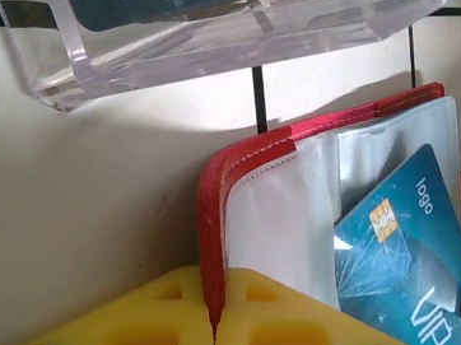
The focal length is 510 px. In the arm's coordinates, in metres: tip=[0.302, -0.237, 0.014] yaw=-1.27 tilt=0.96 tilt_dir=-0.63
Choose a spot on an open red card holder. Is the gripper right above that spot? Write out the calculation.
Open red card holder: at (208, 210)
Going straight down, the gripper lands at: (183, 286)
Offset right in the picture ≈ -0.004 m
Offset up in the picture ≈ 0.016 m
Picture right, in the arm's axes = (cos(yaw), sin(yaw)) = (cos(-1.27), sin(-1.27)) = (0.296, -0.955)
Picture up, in the arm's axes = (-sin(yaw), cos(yaw)) = (0.955, 0.296)
Move = offset right × picture right + offset up × picture up = -0.004 × (0.296, -0.955) + 0.016 × (0.955, 0.296) = (0.014, 0.009) m
Goal = tip + move = (0.302, -0.237) + (0.014, 0.009) = (0.316, -0.228) m
Length of the move = √(0.014² + 0.009²) = 0.017 m
Lined up (within 0.02 m)? 0.017 < 0.02, so yes
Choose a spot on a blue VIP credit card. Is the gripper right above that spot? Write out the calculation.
Blue VIP credit card: at (420, 292)
Going straight down, the gripper lands at: (183, 286)
Offset right in the picture ≈ 0.085 m
Offset up in the picture ≈ -0.018 m
Picture right, in the arm's axes = (cos(yaw), sin(yaw)) = (cos(-1.27), sin(-1.27)) = (0.296, -0.955)
Picture up, in the arm's axes = (-sin(yaw), cos(yaw)) = (0.955, 0.296)
Move = offset right × picture right + offset up × picture up = 0.085 × (0.296, -0.955) + (-0.018) × (0.955, 0.296) = (0.008, -0.087) m
Goal = tip + move = (0.302, -0.237) + (0.008, -0.087) = (0.310, -0.324) m
Length of the move = √(0.008² + (-0.087)²) = 0.087 m
Lined up (within 0.02 m)? 0.087 ≥ 0.02, so no
